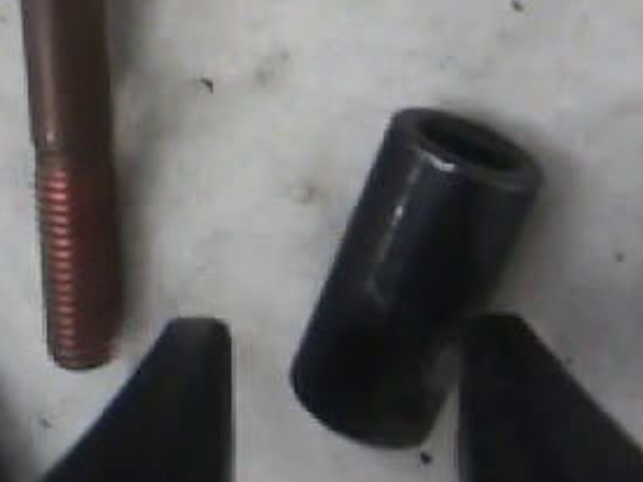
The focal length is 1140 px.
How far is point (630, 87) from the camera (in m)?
0.123
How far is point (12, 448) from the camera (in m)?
0.154
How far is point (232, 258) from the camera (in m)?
0.140
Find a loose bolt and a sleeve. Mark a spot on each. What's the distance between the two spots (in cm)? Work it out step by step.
Loose bolt: pixel (61, 62), depth: about 13.1 cm
Sleeve: pixel (424, 249), depth: about 12.0 cm
Offset in the image plane: about 4.5 cm
Depth offset = 13.1 - 12.0 = 1.1 cm
Total distance = sqrt(offset in the image plane^2 + depth offset^2) = sqrt(4.5^2 + 1.1^2) = 4.6 cm
